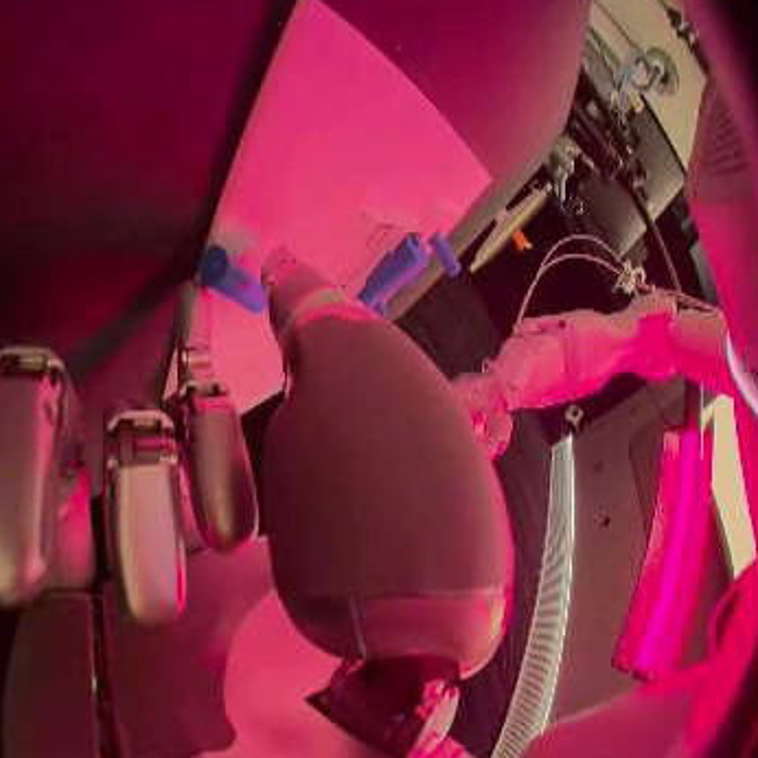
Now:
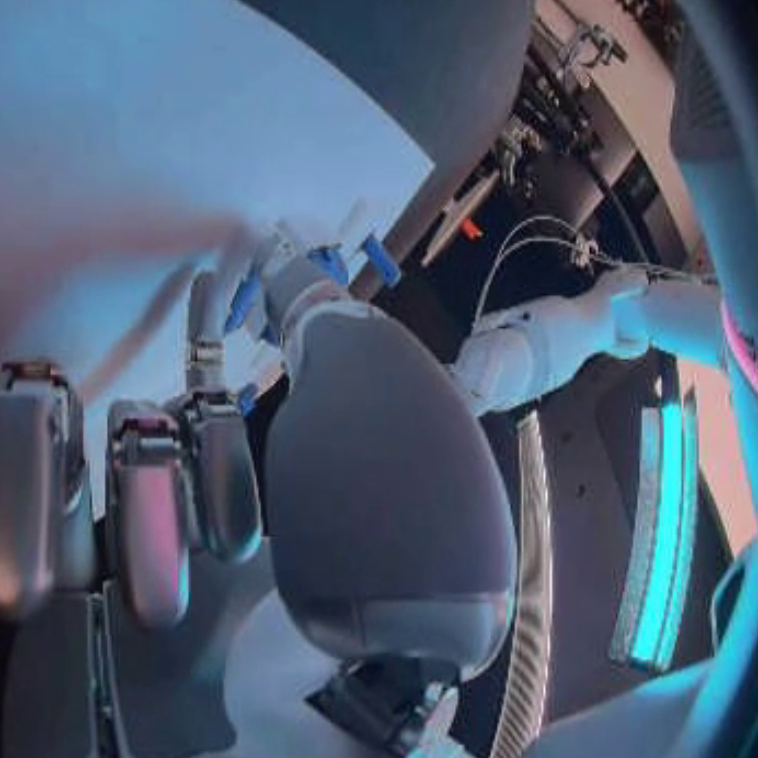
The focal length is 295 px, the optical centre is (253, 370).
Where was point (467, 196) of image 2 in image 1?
[519, 206]
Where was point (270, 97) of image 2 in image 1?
[402, 125]
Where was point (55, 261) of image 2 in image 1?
[275, 197]
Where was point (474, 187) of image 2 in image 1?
[526, 198]
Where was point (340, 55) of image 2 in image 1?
[442, 101]
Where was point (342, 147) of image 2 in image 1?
[431, 159]
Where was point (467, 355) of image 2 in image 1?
[506, 355]
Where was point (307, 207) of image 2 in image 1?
[402, 198]
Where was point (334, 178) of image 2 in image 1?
[421, 180]
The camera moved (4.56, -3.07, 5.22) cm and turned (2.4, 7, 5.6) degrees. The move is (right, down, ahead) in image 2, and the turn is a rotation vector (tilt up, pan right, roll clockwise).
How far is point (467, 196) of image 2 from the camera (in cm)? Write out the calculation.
Same point in image 1: (519, 206)
Lens distortion: too large to triangulate
Estimated depth ≈ 125.5 cm
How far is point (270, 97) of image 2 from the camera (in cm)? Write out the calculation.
Same point in image 1: (402, 125)
Lens distortion: too large to triangulate
Estimated depth ≈ 8.1 cm
